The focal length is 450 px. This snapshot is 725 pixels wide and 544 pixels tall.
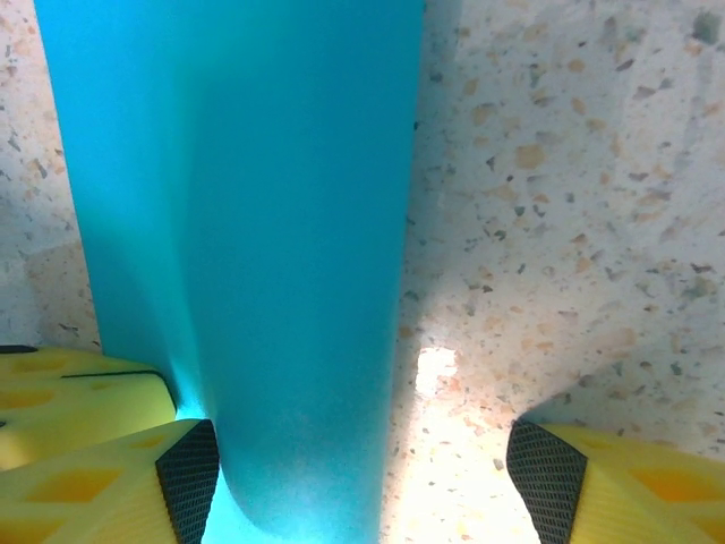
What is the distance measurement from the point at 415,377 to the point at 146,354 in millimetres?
70

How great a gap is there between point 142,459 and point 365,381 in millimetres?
43

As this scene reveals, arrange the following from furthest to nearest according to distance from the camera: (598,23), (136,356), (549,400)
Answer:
(136,356) > (549,400) > (598,23)

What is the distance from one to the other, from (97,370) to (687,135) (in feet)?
0.425

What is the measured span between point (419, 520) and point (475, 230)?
73mm

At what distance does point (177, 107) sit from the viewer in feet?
0.283

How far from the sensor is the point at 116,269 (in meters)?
0.108

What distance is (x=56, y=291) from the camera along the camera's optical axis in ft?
0.388

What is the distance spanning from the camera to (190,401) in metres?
0.114

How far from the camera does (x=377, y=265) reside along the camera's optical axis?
0.084 m

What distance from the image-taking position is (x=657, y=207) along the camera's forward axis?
0.069m

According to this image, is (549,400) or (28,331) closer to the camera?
(549,400)

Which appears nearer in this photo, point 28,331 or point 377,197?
point 377,197

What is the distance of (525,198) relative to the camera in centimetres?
7.5

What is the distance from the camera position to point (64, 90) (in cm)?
9.5

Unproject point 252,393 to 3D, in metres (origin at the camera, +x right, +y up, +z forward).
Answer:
(-0.026, -0.027, 0.103)

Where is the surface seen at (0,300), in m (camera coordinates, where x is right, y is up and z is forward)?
(-0.105, -0.007, 0.127)

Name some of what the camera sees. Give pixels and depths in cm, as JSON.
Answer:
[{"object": "paper", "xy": [249, 227], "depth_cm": 8.9}]
